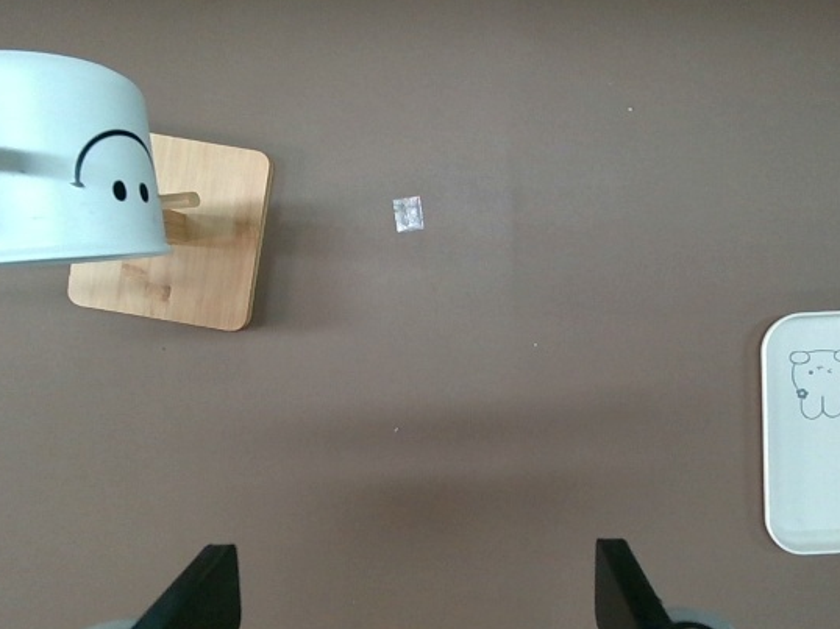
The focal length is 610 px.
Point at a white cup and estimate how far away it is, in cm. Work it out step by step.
Pixel: (53, 175)
Opposite edges: (51, 55), (61, 261)
Size in pixels = sqrt((61 - 51)^2 + (261 - 55)^2) = 206 px
Actual size: about 8.8 cm
Depth = focal length * actual size / size in pixels = 610 * 8.8 / 206 = 26.1 cm
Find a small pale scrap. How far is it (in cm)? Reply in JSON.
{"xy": [408, 209], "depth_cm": 53.9}
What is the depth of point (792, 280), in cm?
54.0
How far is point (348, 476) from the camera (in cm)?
55.1
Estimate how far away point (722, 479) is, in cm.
54.9
